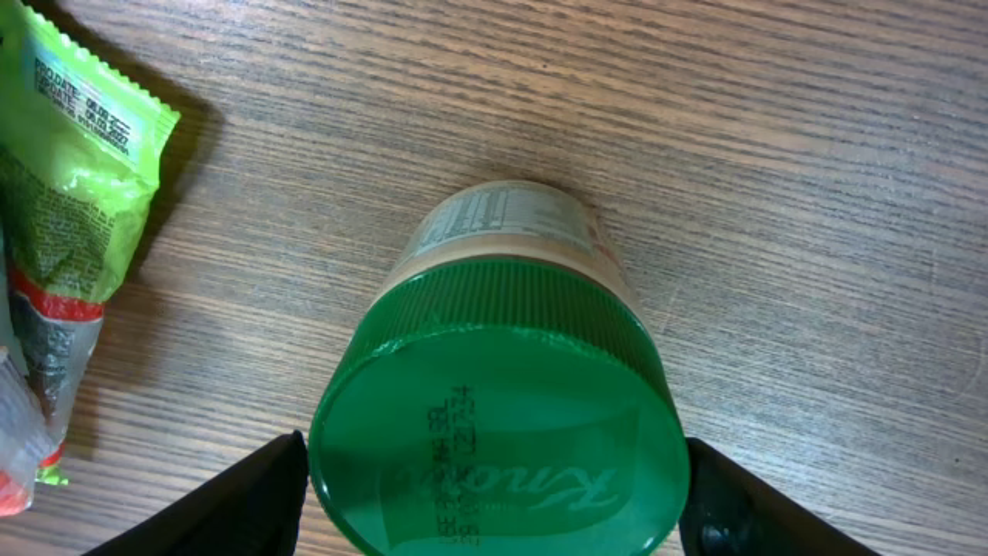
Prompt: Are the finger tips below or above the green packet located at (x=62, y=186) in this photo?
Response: In the photo, the finger tips are below the green packet located at (x=62, y=186).

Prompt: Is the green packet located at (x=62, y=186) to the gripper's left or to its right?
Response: left

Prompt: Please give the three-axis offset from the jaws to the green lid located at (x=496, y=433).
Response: 0.1 cm to the right, 1.5 cm up and 0.9 cm back.

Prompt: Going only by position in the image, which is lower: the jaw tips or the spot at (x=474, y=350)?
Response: The jaw tips are lower in the image.

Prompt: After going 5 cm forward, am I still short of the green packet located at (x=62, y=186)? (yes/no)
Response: Yes

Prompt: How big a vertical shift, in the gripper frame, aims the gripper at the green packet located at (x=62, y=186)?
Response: 3.5 cm up relative to the gripper axis.

